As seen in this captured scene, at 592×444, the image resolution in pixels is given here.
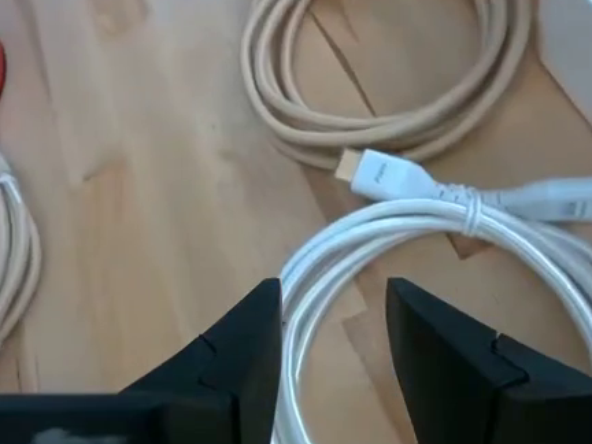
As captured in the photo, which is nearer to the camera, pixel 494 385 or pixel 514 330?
pixel 494 385

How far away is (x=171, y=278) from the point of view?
22.2 centimetres

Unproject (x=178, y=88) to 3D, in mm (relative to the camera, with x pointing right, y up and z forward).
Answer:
(-69, 78, 263)

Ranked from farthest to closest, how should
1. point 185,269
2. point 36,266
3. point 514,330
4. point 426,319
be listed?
point 36,266 → point 185,269 → point 514,330 → point 426,319

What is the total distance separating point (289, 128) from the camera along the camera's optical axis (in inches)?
8.61

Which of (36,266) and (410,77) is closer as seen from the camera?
(410,77)

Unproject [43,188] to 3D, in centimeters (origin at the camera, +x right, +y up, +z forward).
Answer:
(-15.4, 2.0, 27.3)

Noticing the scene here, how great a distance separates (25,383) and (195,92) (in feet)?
0.59

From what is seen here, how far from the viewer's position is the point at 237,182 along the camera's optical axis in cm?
22.8

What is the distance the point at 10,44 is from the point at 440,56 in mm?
315

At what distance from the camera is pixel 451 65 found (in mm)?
208

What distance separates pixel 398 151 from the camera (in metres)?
0.20

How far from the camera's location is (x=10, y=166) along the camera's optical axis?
0.29m

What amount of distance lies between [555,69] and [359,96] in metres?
0.09

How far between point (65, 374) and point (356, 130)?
0.19 meters

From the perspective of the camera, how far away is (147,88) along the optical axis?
0.894 ft

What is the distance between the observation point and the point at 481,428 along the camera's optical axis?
67 millimetres

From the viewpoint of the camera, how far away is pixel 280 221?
21.2 centimetres

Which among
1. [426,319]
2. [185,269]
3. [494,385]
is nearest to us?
[494,385]

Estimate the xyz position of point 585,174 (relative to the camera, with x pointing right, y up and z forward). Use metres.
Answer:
(0.114, 0.019, 0.172)

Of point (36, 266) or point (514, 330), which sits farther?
point (36, 266)

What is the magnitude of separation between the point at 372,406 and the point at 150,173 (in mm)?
167

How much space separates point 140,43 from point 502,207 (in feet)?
0.79
